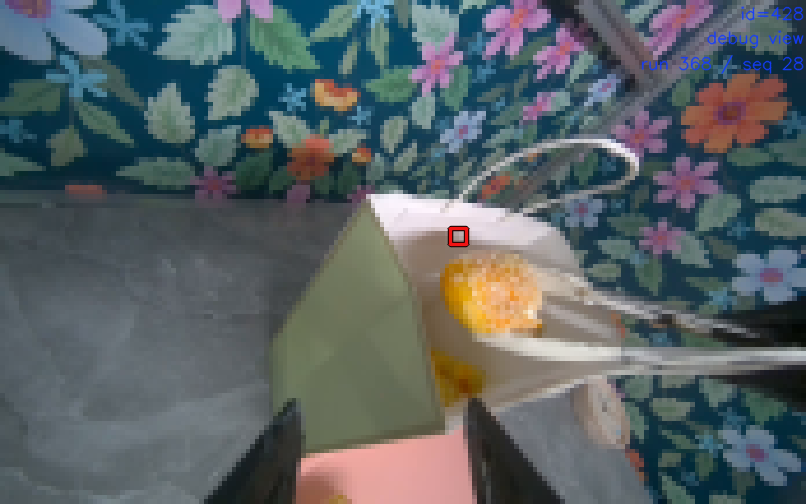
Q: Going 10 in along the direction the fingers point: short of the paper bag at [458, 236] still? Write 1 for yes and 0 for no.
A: 0
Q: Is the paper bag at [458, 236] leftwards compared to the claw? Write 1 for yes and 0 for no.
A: 0
